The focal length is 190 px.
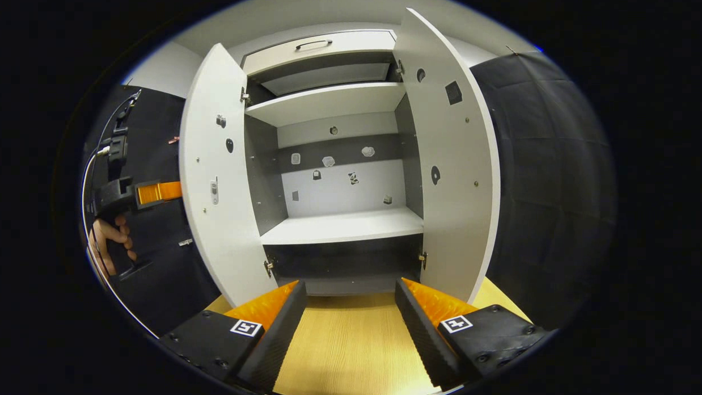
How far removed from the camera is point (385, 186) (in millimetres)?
692

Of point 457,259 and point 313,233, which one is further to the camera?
point 313,233

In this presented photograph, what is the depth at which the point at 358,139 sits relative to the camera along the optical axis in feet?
2.176

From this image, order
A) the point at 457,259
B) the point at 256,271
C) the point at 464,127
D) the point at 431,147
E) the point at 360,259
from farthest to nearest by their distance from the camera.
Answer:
the point at 360,259
the point at 256,271
the point at 431,147
the point at 457,259
the point at 464,127

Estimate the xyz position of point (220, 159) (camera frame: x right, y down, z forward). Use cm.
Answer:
(-31.3, -10.7, 34.8)

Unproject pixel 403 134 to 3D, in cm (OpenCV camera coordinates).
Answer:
(18.3, -24.8, 58.1)

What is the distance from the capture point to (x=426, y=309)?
88 mm

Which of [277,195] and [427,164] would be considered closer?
[427,164]

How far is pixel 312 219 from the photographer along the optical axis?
67.5 cm

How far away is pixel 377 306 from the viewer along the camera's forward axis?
0.508m

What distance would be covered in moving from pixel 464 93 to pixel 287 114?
1.828 ft

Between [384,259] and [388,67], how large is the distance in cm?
81.9

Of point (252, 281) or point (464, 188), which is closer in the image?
point (464, 188)

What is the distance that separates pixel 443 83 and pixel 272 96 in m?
0.692

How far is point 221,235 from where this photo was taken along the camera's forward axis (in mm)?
326

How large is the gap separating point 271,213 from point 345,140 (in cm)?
41.3

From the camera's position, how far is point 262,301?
0.099 metres

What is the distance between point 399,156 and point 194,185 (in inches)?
25.91

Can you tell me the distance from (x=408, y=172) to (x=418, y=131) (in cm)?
24.5

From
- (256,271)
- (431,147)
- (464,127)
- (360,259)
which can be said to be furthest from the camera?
(360,259)

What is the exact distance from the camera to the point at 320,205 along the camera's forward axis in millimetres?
721

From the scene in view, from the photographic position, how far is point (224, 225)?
34.5cm

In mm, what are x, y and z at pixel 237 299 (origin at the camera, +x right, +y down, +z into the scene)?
(-275, 279, 308)
